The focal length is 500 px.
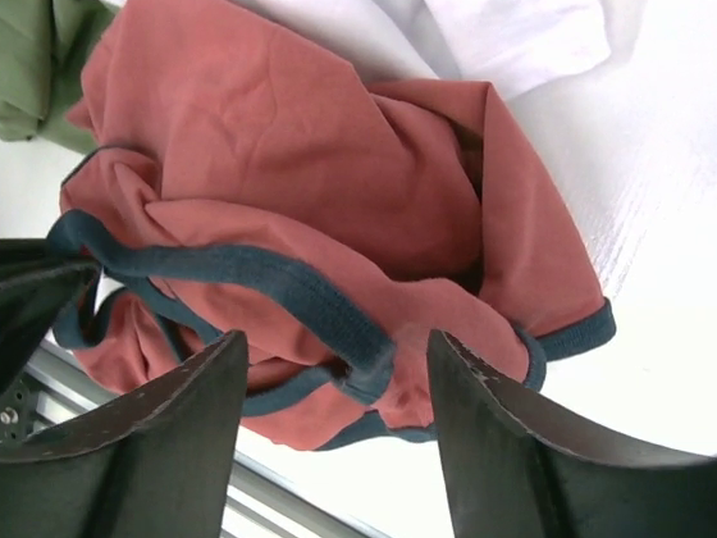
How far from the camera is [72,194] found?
0.798ft

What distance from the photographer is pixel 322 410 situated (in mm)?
279

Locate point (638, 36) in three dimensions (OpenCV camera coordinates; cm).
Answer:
(12.9, -10.7, 23.1)

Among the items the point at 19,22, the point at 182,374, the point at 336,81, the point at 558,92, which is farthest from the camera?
the point at 19,22

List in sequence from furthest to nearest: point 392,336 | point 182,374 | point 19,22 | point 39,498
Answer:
1. point 19,22
2. point 392,336
3. point 182,374
4. point 39,498

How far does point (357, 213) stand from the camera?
21.2cm

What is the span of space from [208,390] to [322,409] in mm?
184

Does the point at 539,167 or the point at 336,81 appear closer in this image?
the point at 336,81

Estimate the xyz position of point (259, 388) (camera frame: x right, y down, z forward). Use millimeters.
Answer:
(-57, 69, 288)

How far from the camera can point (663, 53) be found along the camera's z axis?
0.753 ft

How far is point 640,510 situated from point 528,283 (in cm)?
16.2

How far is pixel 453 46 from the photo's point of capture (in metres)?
0.231

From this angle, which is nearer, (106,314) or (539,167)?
(539,167)

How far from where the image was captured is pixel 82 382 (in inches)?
15.53

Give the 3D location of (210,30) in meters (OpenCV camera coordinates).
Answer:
(-0.063, -0.101, 0.211)

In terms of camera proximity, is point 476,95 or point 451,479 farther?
point 476,95

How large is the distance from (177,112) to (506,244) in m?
0.155

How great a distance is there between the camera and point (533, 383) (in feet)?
0.636

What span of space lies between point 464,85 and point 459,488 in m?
0.160

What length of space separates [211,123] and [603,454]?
19.3 centimetres

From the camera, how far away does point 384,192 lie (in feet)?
0.692

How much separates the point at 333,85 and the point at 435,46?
0.258 feet

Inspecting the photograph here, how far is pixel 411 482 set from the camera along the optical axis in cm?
31.6
